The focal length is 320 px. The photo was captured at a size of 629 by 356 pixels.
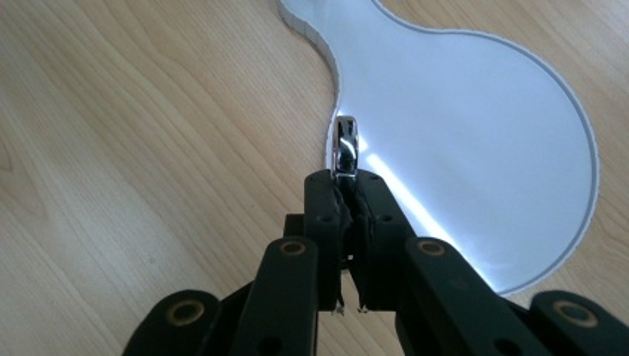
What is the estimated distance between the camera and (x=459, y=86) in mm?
206

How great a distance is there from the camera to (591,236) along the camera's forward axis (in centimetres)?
20.7

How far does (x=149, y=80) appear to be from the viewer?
215 millimetres

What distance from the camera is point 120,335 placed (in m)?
0.197

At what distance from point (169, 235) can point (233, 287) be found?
5.2 cm

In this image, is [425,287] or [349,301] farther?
[349,301]

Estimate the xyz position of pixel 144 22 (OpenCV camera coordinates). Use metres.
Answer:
(-0.116, -0.106, 0.219)

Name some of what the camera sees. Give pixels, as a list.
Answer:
- small shiny metal ring (344, 144)

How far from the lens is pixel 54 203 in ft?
0.673

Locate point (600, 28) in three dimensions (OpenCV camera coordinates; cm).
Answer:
(19.9, -10.4, 22.4)

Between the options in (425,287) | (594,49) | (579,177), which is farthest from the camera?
(594,49)

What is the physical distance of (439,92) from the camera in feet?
0.673

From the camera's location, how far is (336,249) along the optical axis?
0.258 feet

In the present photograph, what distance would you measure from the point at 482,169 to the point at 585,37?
127 millimetres

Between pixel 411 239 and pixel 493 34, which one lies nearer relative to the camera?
pixel 411 239

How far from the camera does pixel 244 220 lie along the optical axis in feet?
0.673

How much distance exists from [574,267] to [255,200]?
0.682 ft
